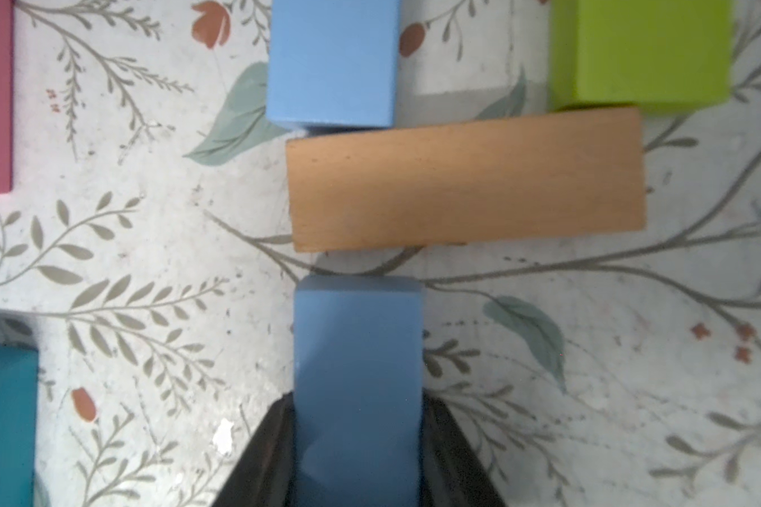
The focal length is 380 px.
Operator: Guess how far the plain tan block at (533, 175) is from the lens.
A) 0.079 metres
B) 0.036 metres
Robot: A
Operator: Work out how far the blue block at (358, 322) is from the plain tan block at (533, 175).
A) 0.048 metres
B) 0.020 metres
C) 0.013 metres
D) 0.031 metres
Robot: A
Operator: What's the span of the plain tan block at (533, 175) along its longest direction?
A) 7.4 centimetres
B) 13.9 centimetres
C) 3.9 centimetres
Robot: A
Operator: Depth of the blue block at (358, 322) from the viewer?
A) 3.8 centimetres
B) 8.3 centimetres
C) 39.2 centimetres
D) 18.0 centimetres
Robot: B
